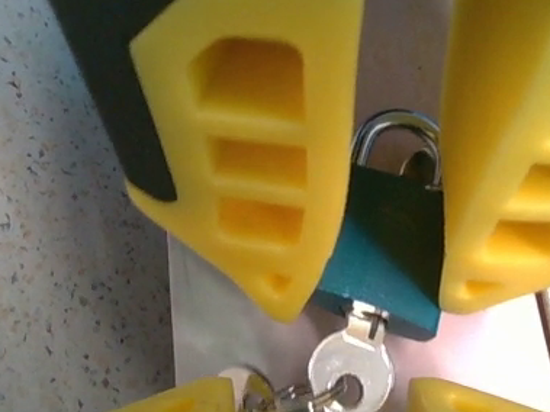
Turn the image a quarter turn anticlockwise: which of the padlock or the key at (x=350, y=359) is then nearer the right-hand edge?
The key
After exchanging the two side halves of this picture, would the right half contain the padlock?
No
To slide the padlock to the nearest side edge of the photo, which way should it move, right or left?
Right
